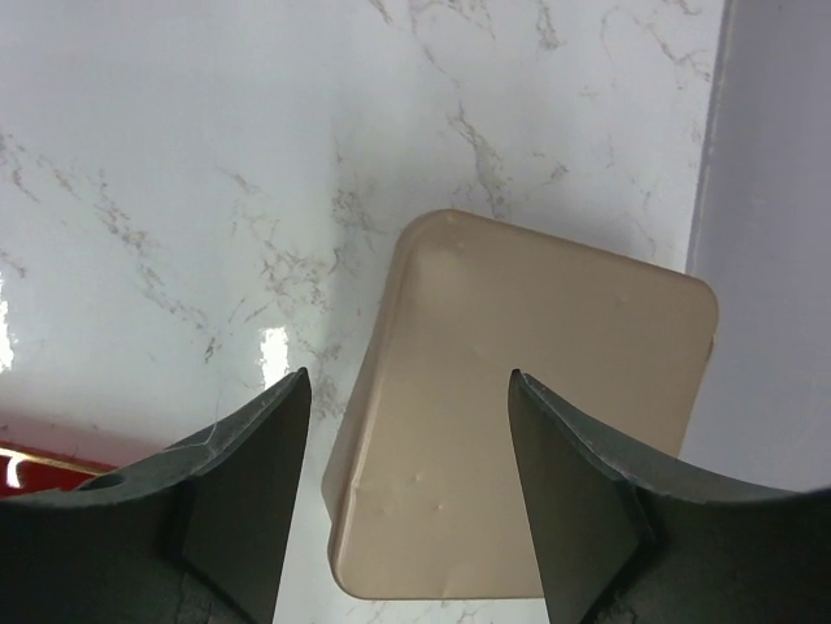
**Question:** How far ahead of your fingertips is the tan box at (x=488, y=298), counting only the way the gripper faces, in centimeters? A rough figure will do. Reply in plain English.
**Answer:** Along where the gripper points, the separation between its tips and the tan box at (x=488, y=298) is 7 centimeters.

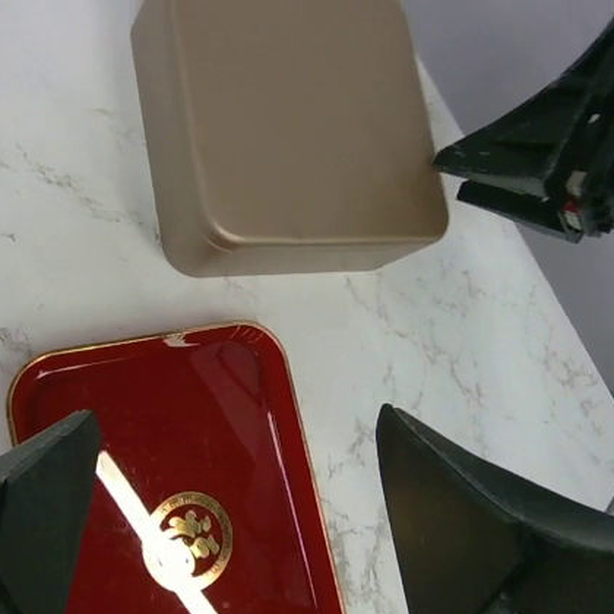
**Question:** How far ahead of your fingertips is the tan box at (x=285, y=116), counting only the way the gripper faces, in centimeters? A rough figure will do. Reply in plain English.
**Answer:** Along where the gripper points, the separation between its tips and the tan box at (x=285, y=116) is 24 centimeters.

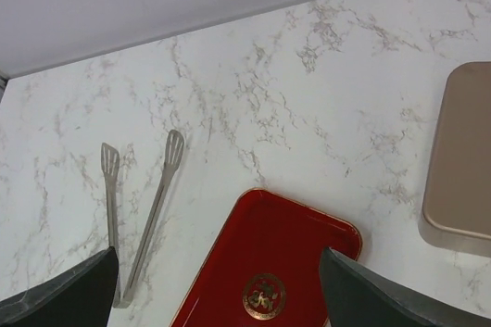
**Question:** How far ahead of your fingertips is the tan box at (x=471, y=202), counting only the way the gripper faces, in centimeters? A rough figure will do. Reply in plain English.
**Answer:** Along where the gripper points, the separation between its tips and the tan box at (x=471, y=202) is 13 centimeters.

